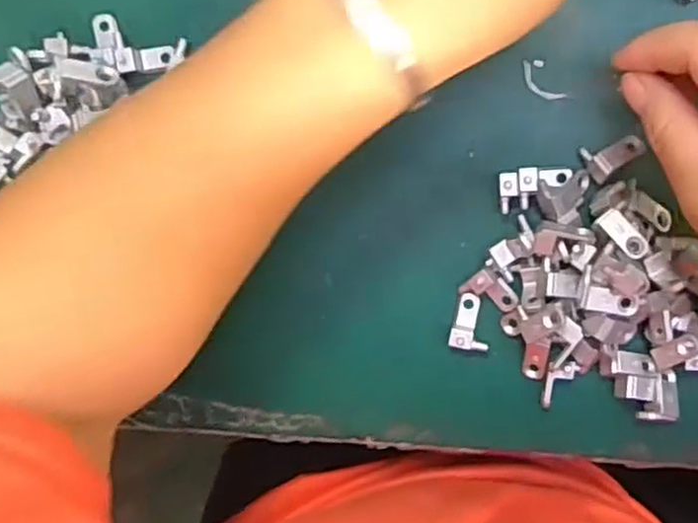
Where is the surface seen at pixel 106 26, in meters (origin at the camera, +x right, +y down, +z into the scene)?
(-0.100, -0.099, 0.327)

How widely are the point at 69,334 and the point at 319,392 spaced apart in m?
0.135

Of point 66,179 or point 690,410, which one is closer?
point 66,179

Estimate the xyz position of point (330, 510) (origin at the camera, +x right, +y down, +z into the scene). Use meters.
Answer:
(-0.007, 0.106, 0.308)

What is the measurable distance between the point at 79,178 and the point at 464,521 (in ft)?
0.651

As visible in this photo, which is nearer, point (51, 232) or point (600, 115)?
point (51, 232)

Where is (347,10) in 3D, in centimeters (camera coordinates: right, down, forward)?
(0.0, -7.2, 21.1)

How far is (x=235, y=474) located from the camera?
490 mm

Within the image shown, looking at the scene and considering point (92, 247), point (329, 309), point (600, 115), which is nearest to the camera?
point (92, 247)

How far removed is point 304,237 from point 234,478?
23.8 centimetres

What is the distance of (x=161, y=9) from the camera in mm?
329

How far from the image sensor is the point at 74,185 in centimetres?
23.2

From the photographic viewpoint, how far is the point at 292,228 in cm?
31.5

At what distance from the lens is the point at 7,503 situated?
19.3cm

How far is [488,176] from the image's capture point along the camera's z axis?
30.4 cm

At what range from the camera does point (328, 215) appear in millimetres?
312

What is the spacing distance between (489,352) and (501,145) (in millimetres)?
90

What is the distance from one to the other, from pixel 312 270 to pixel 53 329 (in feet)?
0.392

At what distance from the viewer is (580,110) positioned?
0.960 ft

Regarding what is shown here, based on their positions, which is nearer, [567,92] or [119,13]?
[567,92]

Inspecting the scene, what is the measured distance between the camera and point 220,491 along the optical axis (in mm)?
485

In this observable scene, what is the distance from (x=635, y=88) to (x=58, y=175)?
0.193 m

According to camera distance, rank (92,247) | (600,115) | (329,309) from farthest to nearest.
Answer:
1. (329,309)
2. (600,115)
3. (92,247)
